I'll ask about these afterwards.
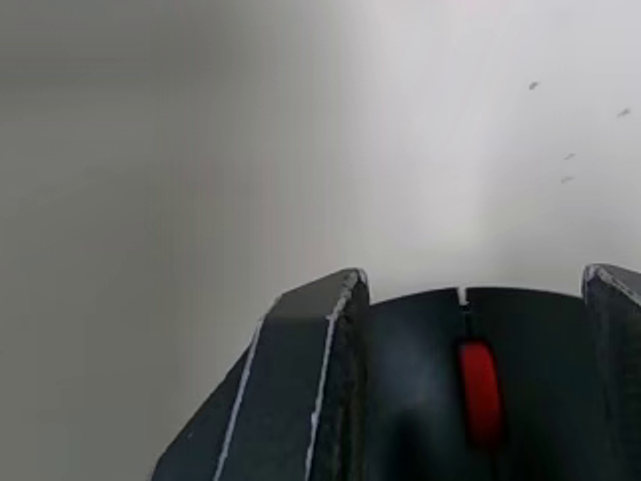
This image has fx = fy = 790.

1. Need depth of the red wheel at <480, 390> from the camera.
about 0.110 m
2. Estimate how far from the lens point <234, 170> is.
about 0.153 m
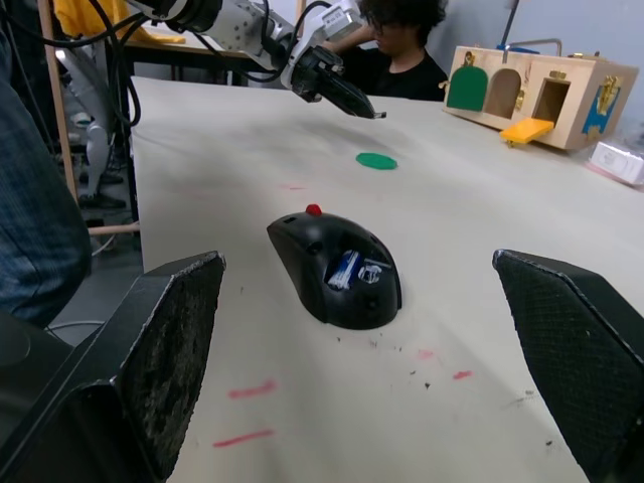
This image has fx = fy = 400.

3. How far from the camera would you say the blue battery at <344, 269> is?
about 0.222 m
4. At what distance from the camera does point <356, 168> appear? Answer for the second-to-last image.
about 0.151 m
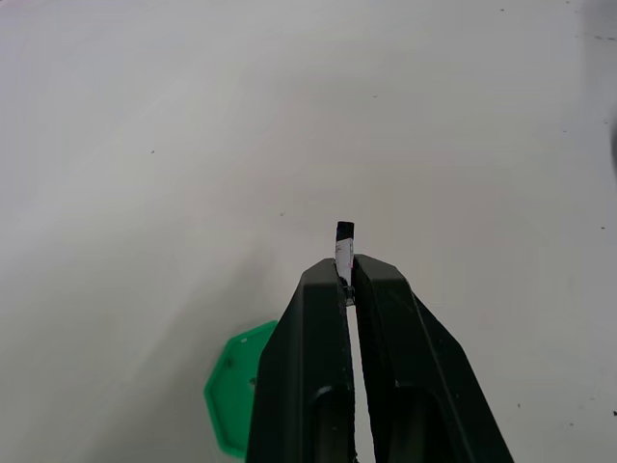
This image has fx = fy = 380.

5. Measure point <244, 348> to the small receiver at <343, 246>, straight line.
about 0.062 m
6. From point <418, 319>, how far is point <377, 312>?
about 0.008 m
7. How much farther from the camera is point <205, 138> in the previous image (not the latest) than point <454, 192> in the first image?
0.313 m
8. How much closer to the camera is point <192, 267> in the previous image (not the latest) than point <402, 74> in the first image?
0.075 m
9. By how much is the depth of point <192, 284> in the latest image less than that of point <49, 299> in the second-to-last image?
0.474 m
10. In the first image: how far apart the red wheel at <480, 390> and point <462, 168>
about 0.053 m
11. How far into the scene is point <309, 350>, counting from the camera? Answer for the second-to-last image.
about 0.190 m
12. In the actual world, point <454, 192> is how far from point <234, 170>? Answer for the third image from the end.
about 0.042 m
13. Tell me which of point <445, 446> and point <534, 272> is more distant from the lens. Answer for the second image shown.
point <445, 446>
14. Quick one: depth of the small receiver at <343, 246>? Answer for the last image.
about 0.100 m
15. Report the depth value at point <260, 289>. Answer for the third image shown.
about 0.152 m
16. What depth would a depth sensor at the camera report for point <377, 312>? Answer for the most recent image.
about 0.071 m
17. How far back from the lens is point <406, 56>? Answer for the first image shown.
about 0.160 m
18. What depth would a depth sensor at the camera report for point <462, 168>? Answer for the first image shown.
about 0.150 m
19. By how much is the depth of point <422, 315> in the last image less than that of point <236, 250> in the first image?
0.075 m
